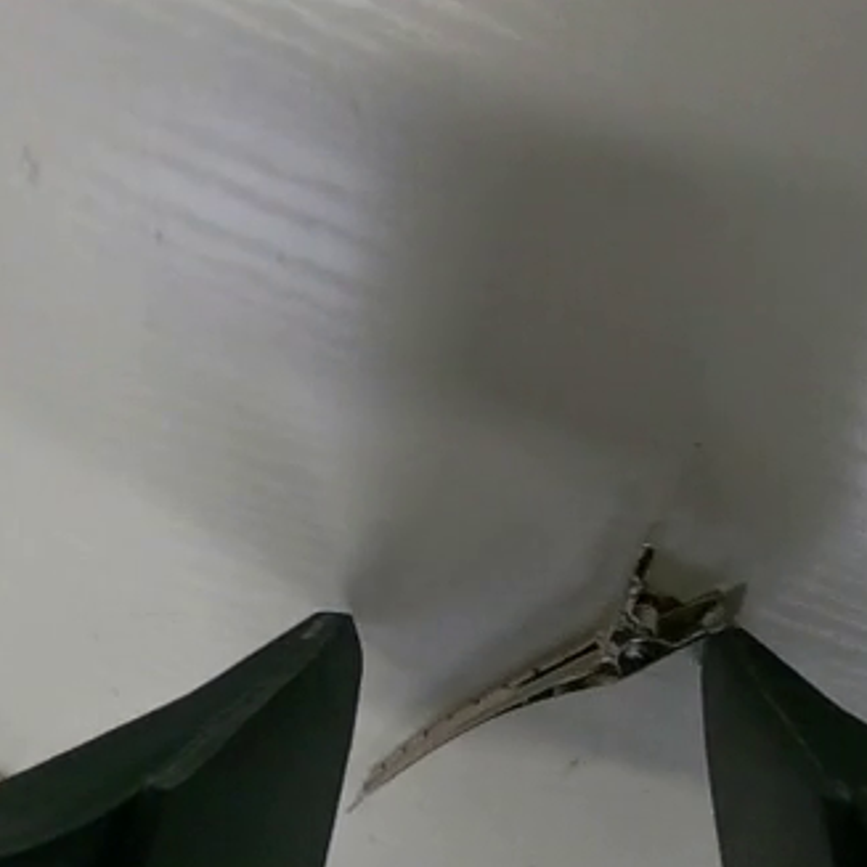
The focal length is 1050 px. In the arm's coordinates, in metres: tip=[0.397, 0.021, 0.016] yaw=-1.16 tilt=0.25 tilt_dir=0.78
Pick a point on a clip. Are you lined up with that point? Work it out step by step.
Clip: at (560, 666)
Spot straight below the gripper: (525, 628)
Offset right in the picture ≈ 0.004 m
Offset up in the picture ≈ -0.007 m
Picture right, in the arm's axes = (cos(yaw), sin(yaw)) = (cos(-1.16), sin(-1.16)) = (0.399, -0.917)
Picture up, in the arm's axes = (-sin(yaw), cos(yaw)) = (0.917, 0.399)
Move = offset right × picture right + offset up × picture up = 0.004 × (0.399, -0.917) + (-0.007) × (0.917, 0.399) = (-0.005, -0.006) m
Goal = tip + move = (0.397, 0.021) + (-0.005, -0.006) = (0.392, 0.015) m
Distance to move = √((-0.005)² + (-0.006)²) = 0.008 m
Lined up (within 0.02 m)? 0.008 < 0.02, so yes
